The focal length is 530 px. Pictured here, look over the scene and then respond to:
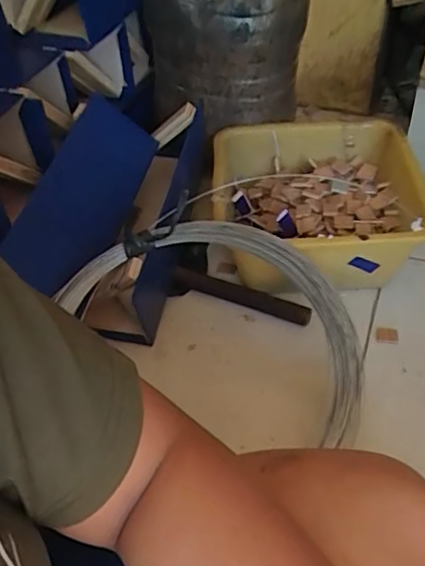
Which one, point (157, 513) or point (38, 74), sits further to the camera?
point (38, 74)

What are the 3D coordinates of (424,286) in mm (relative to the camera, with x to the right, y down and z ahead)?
(295, 5, 734)

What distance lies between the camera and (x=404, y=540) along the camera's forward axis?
12.05 inches

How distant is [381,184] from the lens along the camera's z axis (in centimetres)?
75.2

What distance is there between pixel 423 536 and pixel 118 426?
19.8cm

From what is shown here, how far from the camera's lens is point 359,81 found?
0.99 metres

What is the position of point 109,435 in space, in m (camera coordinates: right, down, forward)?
(-0.047, 0.070, 0.244)

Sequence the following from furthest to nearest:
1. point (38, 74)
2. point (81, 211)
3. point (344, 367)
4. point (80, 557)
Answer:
point (81, 211) > point (38, 74) > point (344, 367) > point (80, 557)

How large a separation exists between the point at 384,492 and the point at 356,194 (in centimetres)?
48.6

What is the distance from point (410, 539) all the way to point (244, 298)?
0.44 meters

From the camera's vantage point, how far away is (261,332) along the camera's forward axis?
2.244 ft

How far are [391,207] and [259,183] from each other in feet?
0.64

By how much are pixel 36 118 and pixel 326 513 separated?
1.884 ft

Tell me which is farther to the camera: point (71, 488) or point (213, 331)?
point (213, 331)

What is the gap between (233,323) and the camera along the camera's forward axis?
0.69m

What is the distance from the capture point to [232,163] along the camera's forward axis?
2.737 ft

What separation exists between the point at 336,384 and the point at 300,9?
531mm

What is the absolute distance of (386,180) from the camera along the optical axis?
2.499 ft

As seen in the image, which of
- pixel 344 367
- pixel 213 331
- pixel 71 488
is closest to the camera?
pixel 71 488

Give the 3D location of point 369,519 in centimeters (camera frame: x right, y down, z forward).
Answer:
(9.4, 14.1, 31.0)

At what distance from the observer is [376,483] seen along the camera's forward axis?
0.33 meters

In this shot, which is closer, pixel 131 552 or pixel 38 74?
pixel 131 552

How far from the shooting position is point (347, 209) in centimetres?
71.9
